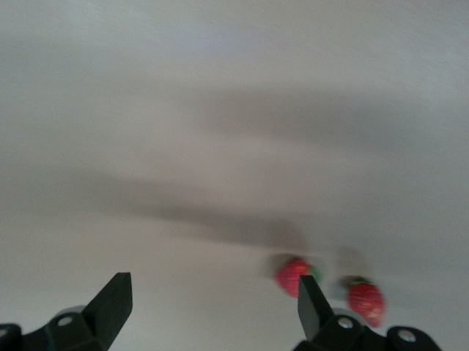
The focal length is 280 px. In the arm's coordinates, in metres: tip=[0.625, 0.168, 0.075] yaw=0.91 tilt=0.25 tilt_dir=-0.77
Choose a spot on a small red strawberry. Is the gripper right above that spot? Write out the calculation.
Small red strawberry: at (287, 277)
Spot straight below the gripper: (224, 216)
Offset right in the image ~ 0.054 m
Offset up in the image ~ -0.057 m
Image right, in the arm's axes = (cos(yaw), sin(yaw)) = (cos(0.91), sin(0.91)) = (0.614, 0.790)
Image up, in the arm's axes = (-sin(yaw), cos(yaw)) = (-0.790, 0.614)
Move = offset right * image right + offset up * image up = 0.054 * (0.614, 0.790) + (-0.057) * (-0.790, 0.614) = (0.078, 0.008) m
Target = tip + move = (0.625, 0.168) + (0.078, 0.008) = (0.703, 0.176) m
Length of the move = sqrt(0.078**2 + 0.008**2) = 0.078 m
Lined up (within 0.02 m)? 0.078 >= 0.02, so no
